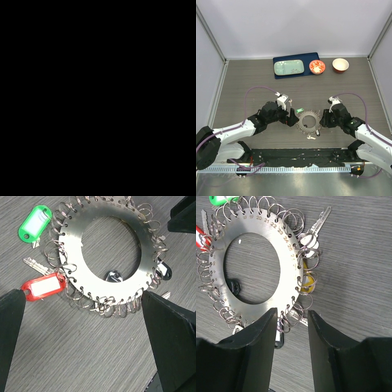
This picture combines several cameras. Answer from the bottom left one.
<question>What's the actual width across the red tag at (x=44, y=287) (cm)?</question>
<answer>2.2 cm</answer>
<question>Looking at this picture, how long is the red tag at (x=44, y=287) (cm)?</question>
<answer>4.2 cm</answer>
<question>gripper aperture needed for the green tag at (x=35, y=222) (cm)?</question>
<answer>2.2 cm</answer>
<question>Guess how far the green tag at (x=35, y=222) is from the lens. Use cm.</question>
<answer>22.2 cm</answer>
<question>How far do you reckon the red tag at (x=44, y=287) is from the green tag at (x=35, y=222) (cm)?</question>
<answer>7.2 cm</answer>
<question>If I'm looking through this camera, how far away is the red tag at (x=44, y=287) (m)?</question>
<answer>0.216 m</answer>
